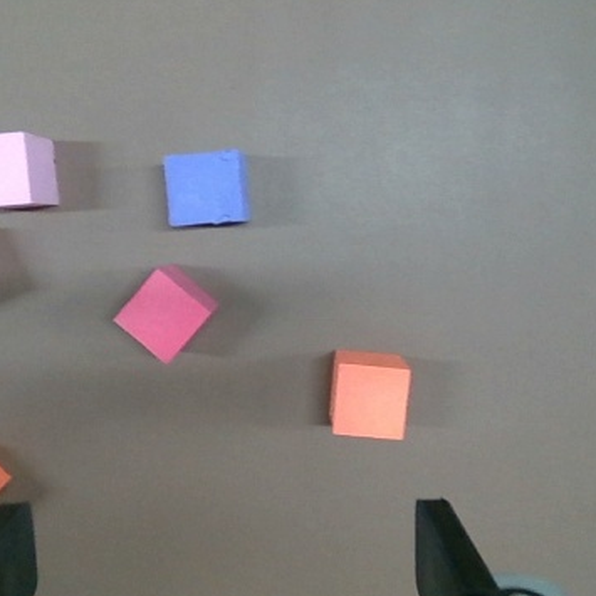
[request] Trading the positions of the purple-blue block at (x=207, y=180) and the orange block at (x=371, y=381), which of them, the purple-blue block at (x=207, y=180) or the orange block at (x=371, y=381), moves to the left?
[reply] the orange block
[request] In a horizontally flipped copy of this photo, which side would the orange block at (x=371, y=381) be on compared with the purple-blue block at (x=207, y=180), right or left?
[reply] left
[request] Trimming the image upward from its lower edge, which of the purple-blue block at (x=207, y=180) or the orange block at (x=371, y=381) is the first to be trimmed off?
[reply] the orange block
